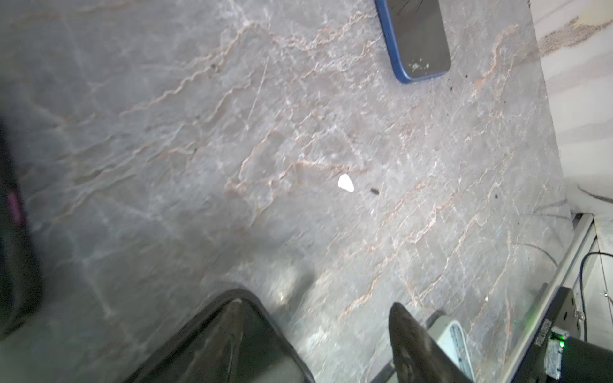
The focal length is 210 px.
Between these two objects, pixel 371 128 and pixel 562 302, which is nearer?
pixel 371 128

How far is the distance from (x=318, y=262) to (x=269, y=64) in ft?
0.348

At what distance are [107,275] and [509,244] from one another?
33.6cm

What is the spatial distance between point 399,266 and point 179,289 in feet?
0.442

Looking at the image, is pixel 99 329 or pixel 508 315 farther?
pixel 508 315

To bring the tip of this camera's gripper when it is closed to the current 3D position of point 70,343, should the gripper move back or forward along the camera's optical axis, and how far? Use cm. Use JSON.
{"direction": "back", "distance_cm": 2.0}

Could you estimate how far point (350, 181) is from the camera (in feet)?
0.448

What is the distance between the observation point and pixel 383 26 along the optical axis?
159 millimetres

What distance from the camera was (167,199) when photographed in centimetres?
9.0

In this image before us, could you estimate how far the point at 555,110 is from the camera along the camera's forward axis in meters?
0.395

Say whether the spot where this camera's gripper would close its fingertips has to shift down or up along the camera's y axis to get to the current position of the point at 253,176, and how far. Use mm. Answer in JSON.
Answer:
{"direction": "up", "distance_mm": 57}

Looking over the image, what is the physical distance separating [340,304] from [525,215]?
11.05 inches

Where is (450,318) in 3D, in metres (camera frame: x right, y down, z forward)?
(0.106, 0.094, 0.166)

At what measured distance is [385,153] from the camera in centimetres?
15.4

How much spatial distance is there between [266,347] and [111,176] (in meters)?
0.096

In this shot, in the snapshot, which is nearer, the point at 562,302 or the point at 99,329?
the point at 99,329

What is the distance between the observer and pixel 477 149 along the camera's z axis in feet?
0.710

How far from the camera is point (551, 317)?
0.260 m

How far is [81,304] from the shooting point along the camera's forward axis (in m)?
0.076

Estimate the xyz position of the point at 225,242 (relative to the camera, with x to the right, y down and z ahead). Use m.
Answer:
(-0.041, 0.023, 0.099)

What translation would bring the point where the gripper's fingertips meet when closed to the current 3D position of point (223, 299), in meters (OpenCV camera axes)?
(-0.039, -0.005, 0.001)

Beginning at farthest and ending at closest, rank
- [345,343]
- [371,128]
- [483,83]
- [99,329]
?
[483,83], [371,128], [345,343], [99,329]

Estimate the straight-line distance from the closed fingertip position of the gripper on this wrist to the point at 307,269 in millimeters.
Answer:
26

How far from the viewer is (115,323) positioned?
0.262 ft

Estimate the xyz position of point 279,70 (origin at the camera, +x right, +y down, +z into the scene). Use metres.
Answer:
(-0.019, -0.061, 0.118)

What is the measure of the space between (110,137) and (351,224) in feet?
0.399

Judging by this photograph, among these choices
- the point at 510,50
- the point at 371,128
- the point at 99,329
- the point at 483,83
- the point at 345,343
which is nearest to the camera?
the point at 99,329
